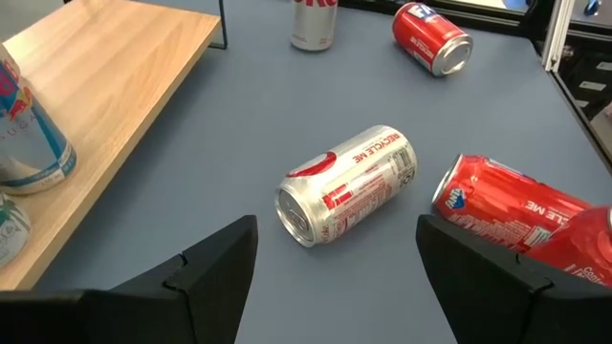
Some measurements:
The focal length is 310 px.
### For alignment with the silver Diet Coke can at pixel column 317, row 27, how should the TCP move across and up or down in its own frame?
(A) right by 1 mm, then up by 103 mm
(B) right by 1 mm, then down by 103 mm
A

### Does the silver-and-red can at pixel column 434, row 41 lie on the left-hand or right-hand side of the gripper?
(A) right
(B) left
A

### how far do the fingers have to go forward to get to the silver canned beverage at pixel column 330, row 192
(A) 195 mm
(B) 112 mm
B

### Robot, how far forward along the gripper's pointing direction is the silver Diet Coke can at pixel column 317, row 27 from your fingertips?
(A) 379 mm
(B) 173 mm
A

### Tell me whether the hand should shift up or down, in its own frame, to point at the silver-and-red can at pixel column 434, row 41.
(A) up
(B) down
A

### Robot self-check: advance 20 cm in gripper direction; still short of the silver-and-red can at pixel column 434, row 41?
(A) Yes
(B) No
A

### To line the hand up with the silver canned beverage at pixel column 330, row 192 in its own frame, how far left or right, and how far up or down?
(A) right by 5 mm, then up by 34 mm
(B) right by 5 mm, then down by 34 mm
B

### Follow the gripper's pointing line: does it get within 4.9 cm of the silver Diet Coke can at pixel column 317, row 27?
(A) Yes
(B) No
B

